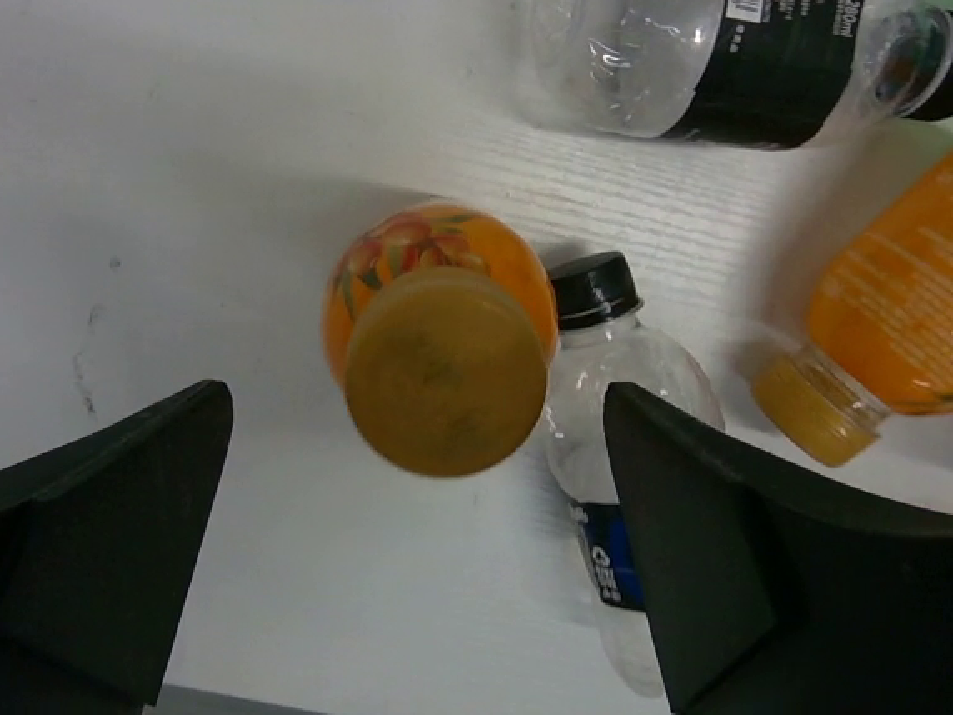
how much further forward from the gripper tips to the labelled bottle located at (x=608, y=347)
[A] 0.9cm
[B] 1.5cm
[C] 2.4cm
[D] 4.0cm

[D]

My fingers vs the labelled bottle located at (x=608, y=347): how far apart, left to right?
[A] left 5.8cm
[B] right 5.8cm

[B]

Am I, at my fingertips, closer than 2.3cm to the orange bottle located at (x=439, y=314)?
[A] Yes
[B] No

[B]

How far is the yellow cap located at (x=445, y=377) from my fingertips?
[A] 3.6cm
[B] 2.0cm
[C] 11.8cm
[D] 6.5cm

[A]

